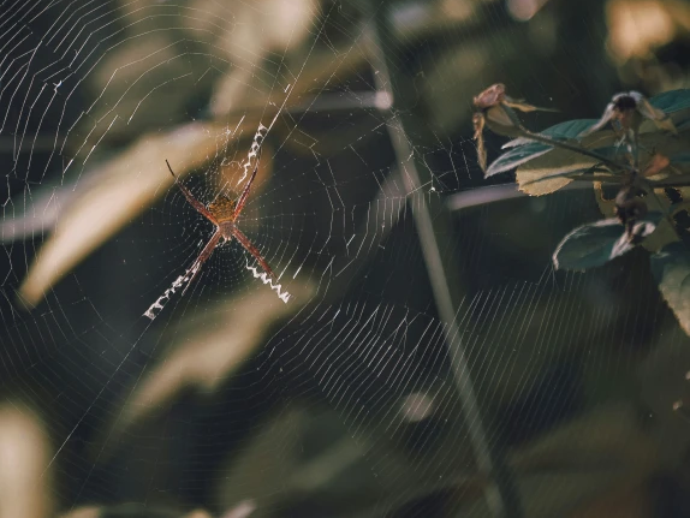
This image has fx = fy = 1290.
> Next: overall length of the brown dried leaf at [117, 198]. I need it in m. Digits only.
0.087
> Longest side of the spider at [221, 222] — how long? I need it in m. Digits only.
0.056
> What's the spatial distance between the brown dried leaf at [117, 198] and the spider at [221, 222]? I need it in m. Digits only.
0.039
